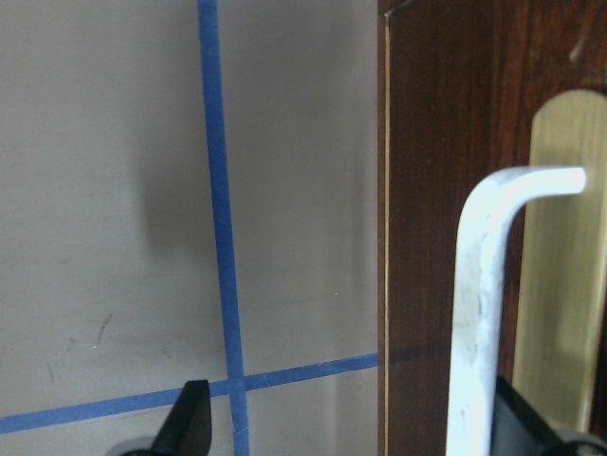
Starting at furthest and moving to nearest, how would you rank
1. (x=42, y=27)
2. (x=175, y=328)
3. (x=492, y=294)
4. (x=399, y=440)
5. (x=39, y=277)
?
(x=399, y=440) > (x=175, y=328) > (x=39, y=277) > (x=42, y=27) > (x=492, y=294)

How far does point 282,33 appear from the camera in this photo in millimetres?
246

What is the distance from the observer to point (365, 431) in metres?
0.311

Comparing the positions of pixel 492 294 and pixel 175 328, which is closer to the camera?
pixel 492 294

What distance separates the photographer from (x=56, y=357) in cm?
24.4

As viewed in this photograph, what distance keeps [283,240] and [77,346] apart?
130 millimetres

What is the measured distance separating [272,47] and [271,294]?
14.5 cm

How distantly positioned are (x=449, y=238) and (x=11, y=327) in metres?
0.233

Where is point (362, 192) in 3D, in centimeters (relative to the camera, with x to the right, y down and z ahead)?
(3.6, -2.4, 27.7)

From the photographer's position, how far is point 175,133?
0.788 ft

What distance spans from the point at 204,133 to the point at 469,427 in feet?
0.627

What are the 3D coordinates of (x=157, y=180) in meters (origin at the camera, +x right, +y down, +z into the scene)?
(-0.081, -0.027, 0.242)

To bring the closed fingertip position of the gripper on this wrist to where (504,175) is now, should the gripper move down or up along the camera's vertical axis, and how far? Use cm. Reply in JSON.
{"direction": "up", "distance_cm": 7.3}

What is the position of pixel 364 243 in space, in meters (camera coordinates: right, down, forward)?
(0.038, 0.009, 0.284)

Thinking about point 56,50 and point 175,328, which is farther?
point 175,328

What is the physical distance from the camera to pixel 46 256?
23.3 cm

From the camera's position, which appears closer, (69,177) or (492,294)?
(492,294)

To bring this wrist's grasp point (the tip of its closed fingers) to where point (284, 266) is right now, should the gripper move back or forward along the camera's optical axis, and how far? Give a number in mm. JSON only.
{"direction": "forward", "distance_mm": 111}

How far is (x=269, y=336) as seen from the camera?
0.277 m

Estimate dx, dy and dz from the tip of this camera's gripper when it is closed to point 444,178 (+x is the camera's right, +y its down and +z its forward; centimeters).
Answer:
(5.4, -8.2, 5.0)

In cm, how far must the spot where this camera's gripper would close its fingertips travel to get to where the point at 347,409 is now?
15.8

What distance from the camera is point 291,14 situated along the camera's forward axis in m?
0.246

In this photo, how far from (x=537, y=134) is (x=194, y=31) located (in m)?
0.177

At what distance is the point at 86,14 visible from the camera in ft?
0.716

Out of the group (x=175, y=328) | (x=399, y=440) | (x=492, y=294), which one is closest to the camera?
(x=492, y=294)

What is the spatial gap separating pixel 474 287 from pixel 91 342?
0.698 feet

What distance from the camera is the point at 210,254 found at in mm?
257
